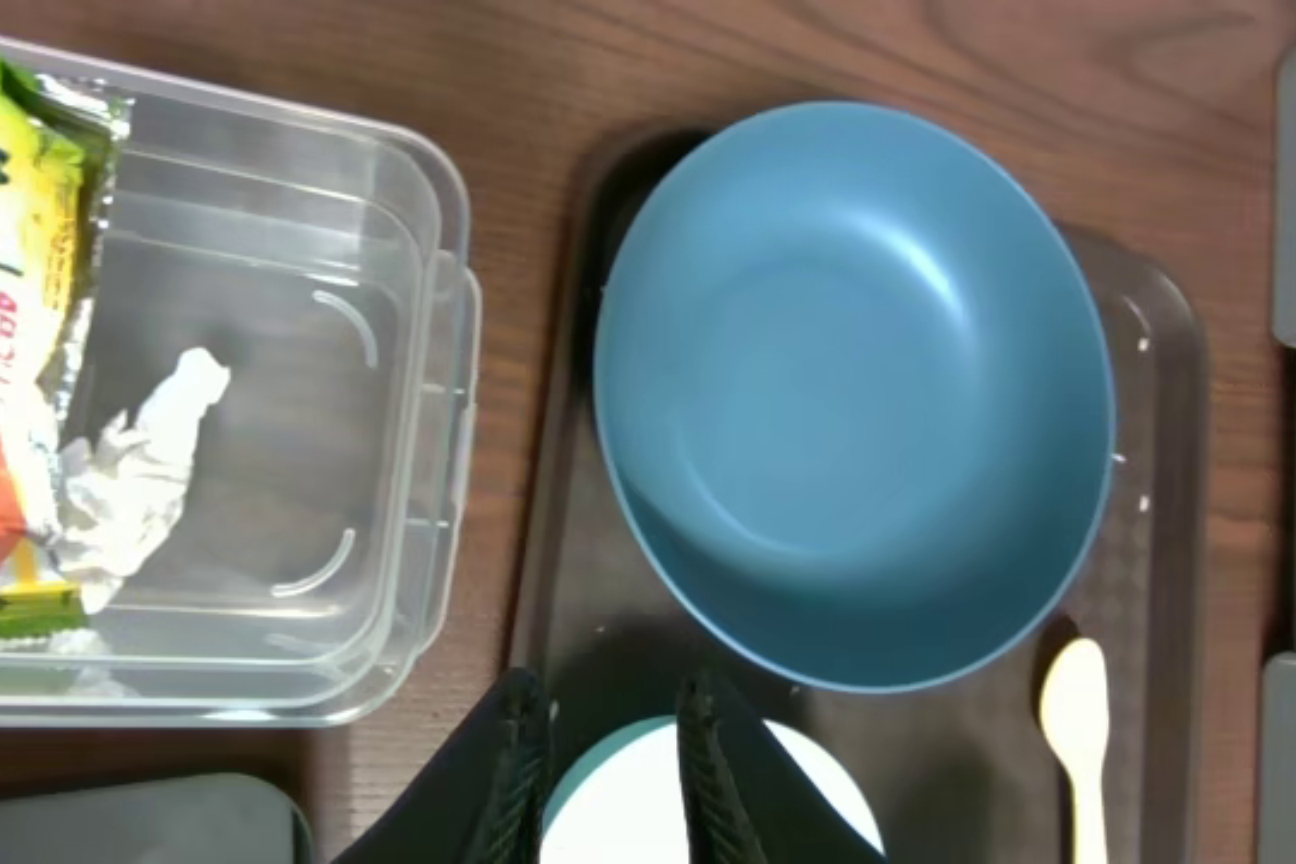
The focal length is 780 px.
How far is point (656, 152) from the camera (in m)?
0.307
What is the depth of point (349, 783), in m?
0.255
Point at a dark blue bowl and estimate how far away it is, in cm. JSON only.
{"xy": [855, 382], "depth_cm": 31.9}
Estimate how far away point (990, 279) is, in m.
0.312
